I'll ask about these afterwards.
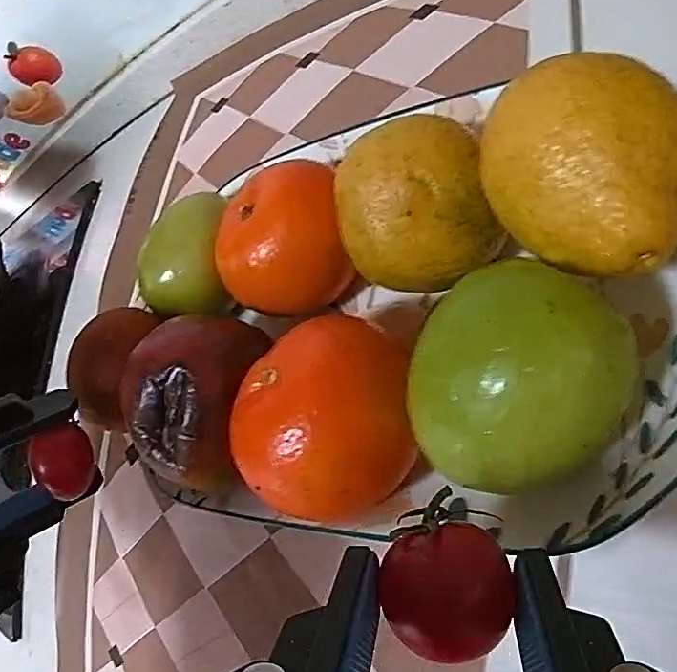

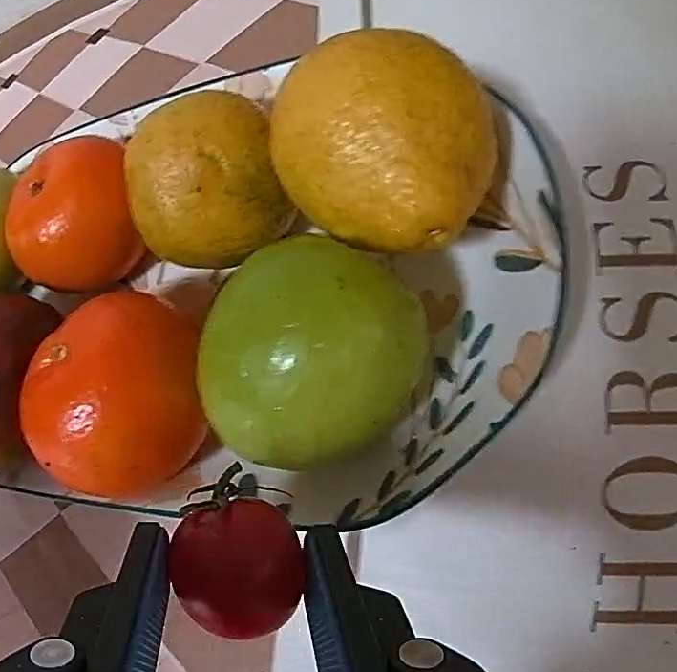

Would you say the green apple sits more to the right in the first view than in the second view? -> yes
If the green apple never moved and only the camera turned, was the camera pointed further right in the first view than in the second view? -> no
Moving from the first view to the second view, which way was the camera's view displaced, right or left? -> right
